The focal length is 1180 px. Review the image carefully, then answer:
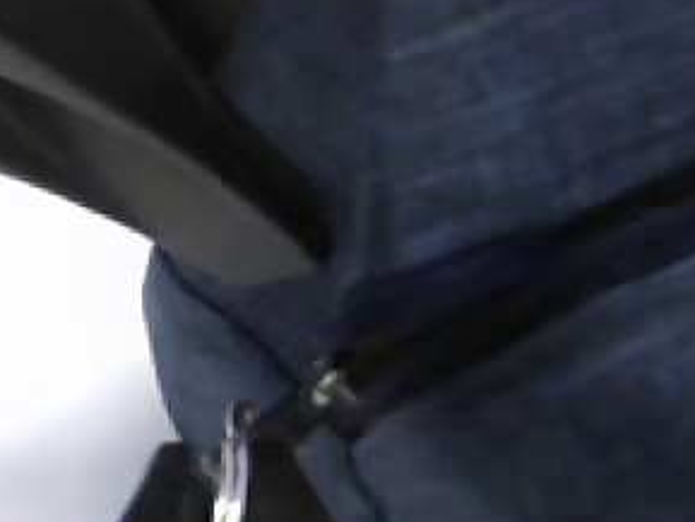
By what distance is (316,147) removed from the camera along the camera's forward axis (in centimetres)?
13.6

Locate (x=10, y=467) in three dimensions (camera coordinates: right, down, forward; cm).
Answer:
(-7.8, 4.8, 26.9)

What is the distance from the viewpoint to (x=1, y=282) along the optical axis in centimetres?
28.5

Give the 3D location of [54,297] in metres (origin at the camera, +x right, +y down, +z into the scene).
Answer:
(-0.072, 0.009, 0.286)

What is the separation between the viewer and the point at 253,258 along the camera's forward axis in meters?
0.152

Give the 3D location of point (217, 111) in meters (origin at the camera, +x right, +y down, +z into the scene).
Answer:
(-0.015, -0.017, 0.135)

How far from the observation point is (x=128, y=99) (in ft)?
0.419

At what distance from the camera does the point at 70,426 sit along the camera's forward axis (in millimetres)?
275

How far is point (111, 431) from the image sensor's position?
27.6 centimetres

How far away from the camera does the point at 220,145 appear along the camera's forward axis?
0.446 feet

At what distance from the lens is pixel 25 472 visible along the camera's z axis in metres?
0.269

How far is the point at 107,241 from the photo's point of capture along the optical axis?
11.58 inches

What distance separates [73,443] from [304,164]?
0.156 m
